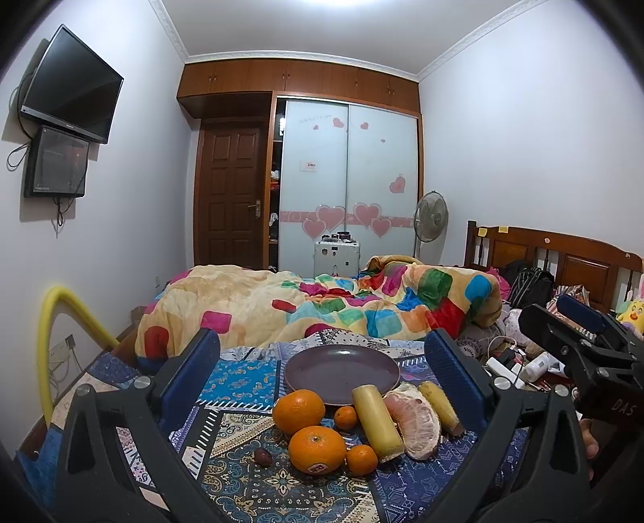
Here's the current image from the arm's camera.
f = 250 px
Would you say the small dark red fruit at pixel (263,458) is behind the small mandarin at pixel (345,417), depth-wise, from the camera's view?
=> no
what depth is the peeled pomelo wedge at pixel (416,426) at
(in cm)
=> 23 cm or so.
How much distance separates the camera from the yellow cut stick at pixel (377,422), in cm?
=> About 24 cm from the camera.
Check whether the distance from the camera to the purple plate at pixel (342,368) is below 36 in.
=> yes
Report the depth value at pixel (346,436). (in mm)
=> 257 mm, roughly.
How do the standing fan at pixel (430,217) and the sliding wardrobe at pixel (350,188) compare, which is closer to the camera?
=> Closer: the standing fan
